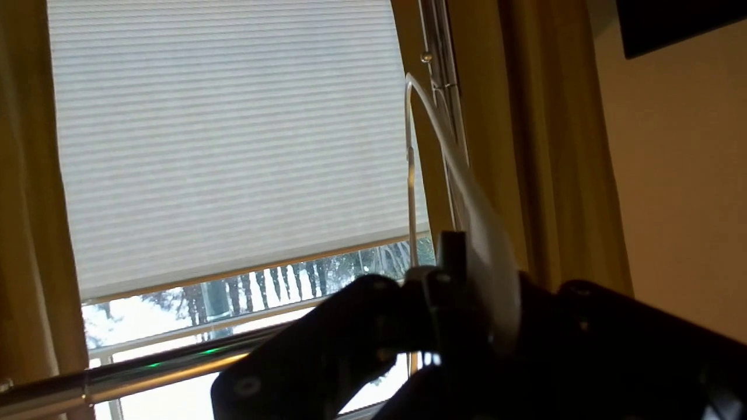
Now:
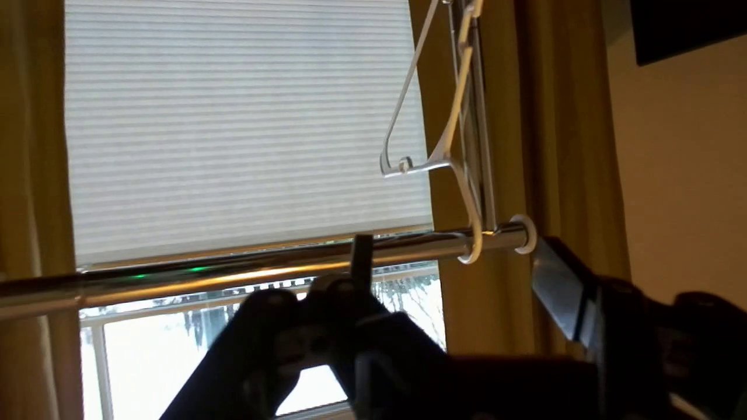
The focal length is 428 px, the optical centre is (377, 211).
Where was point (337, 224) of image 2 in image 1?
[336, 238]
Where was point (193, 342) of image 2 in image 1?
hidden
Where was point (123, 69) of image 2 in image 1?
[113, 101]
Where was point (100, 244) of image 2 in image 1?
[103, 277]
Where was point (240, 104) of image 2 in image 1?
[232, 127]
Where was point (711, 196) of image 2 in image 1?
[706, 187]
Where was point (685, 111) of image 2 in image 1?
[676, 104]
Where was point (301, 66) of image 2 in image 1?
[290, 84]
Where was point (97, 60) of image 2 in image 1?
[86, 94]
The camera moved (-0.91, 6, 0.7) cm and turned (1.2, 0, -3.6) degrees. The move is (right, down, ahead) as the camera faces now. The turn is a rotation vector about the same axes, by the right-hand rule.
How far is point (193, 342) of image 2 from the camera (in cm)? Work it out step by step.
In image 1: hidden, so can't triangulate
Depth by eye ≈ 115.6 cm
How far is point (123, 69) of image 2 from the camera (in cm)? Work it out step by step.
In image 1: (113, 101)
Lens distortion: small
Without the rotation = (113, 101) rotated by (-1.2, 0, 3.6) degrees = (122, 94)
Disparity in y = 94 - 69 = 25 px
Pixels from centre = 94 - 211 = -117 px
Depth = (focal length × move down - pixels from centre × move ahead) / disparity = (428 × 6 - (-117) × 0.7) / 25 = (2568 - (-81.9)) / 25 = 2649.9 / 25 = 106.0 cm
